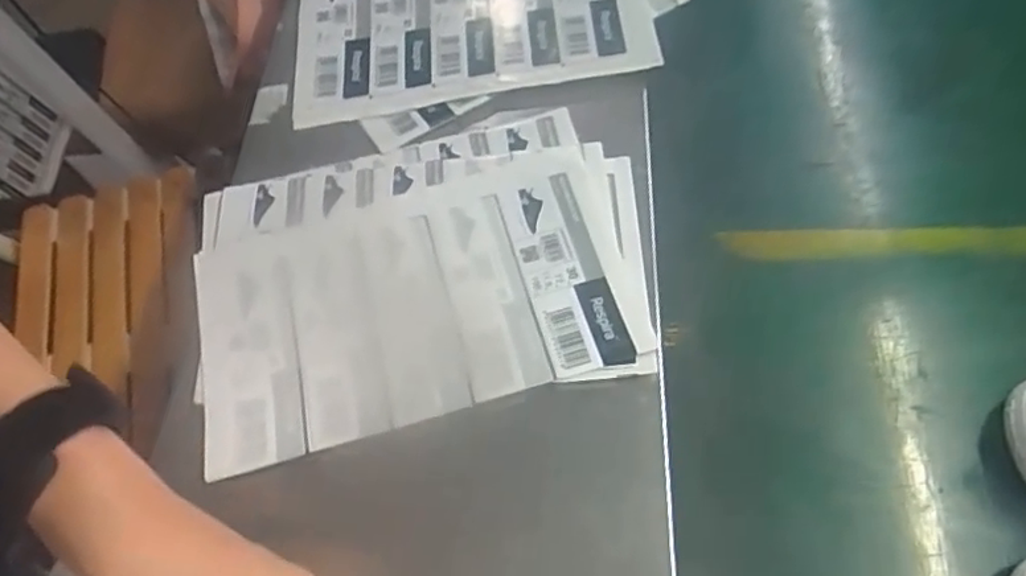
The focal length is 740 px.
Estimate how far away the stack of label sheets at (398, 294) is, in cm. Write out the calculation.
Edges: (199, 339), (640, 234)
Actual span ≈ 25.4 cm
Span in the image = √((640 − 199)² + (339 − 234)²) = 453 px
Depth = focal length × actual span / span in the image = 740 × 25.4 / 453 = 41.5 cm
